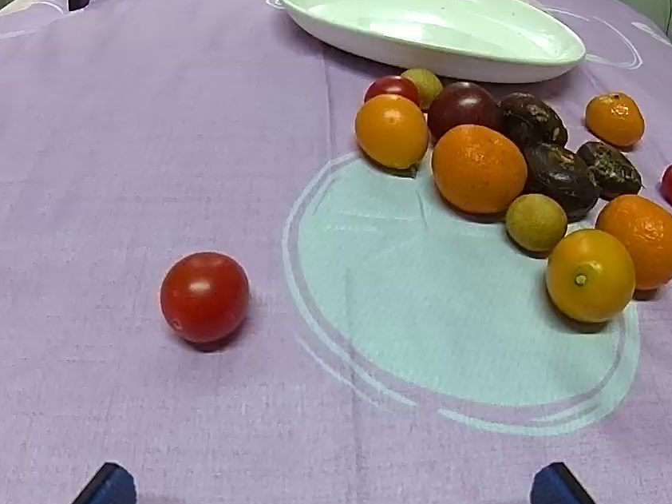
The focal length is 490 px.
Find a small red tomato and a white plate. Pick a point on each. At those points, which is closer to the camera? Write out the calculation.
Small red tomato: at (204, 293), depth ≈ 14.9 cm
White plate: at (409, 19), depth ≈ 37.3 cm
Compare the depths: 14.9 < 37.3
Closer to the camera: small red tomato
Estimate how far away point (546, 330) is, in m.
0.178
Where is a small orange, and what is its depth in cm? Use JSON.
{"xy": [612, 117], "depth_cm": 26.5}
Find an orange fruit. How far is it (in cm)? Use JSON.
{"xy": [480, 167], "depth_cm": 19.6}
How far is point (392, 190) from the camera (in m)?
0.222
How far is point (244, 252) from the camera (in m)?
0.191
